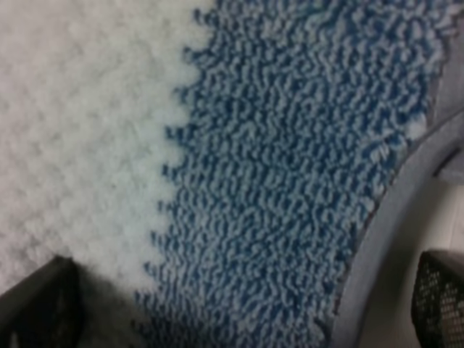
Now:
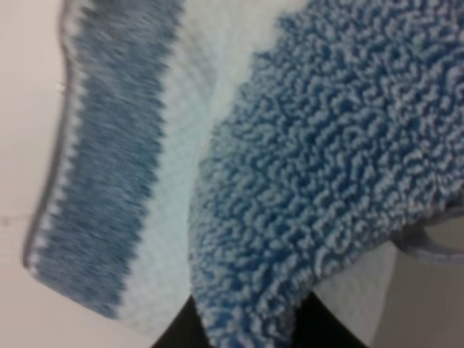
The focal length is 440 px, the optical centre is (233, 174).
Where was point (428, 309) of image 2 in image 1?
out of view
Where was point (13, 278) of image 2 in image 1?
out of view
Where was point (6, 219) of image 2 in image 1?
out of view
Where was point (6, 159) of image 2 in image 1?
out of view
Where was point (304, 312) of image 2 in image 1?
on the gripper
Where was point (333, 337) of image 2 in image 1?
on the gripper
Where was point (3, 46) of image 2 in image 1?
out of view
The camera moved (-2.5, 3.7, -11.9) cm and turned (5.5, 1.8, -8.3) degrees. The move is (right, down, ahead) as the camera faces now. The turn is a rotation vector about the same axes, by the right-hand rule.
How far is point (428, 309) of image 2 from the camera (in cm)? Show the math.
Match in image 1: out of view, so can't triangulate
Depth by eye ≈ 23.4 cm
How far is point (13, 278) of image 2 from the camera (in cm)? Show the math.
Match in image 1: out of view, so can't triangulate
Depth by eye ≈ 27.4 cm
